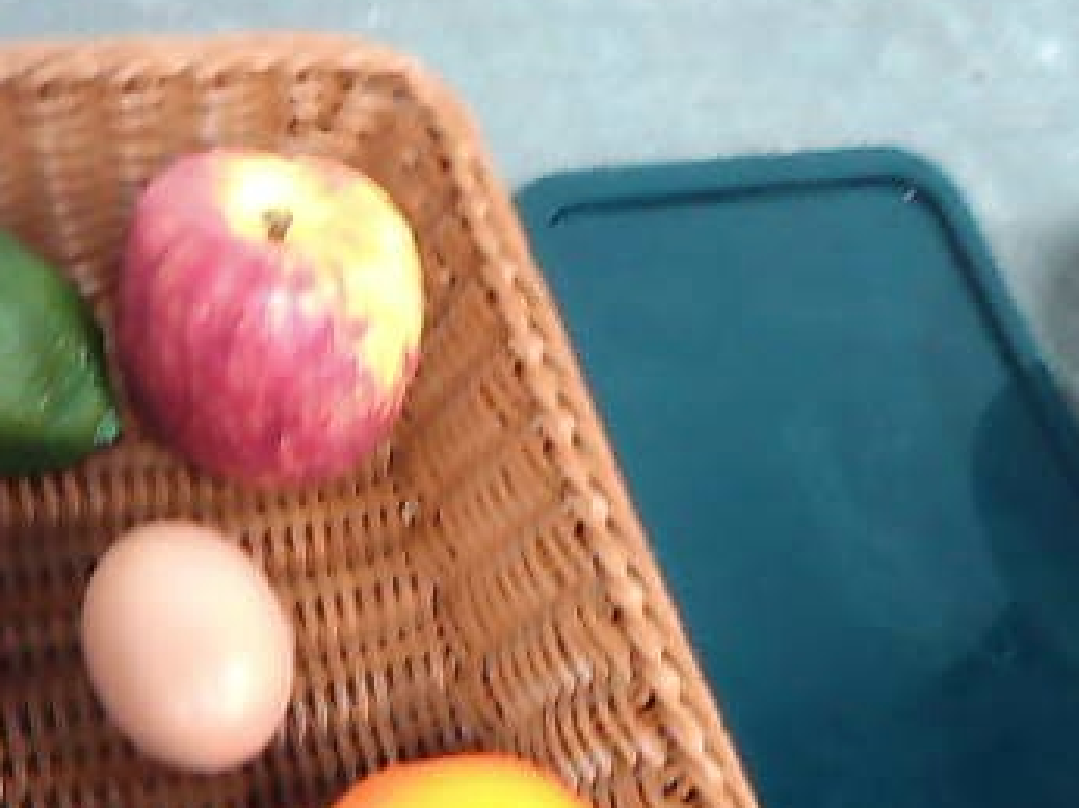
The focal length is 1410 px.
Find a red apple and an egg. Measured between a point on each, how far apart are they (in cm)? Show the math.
Red apple: at (266, 276), depth ≈ 30.4 cm
Egg: at (185, 616), depth ≈ 29.8 cm
Difference across the image ≈ 7.5 cm
Depth difference = 30.4 - 29.8 = 0.6 cm
Total distance = √(difference across the image² + depth difference²) = √(7.5² + 0.6²) = 7.5 cm
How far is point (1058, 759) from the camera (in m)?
0.398
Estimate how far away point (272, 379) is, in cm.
31.0
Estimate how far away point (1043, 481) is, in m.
0.442
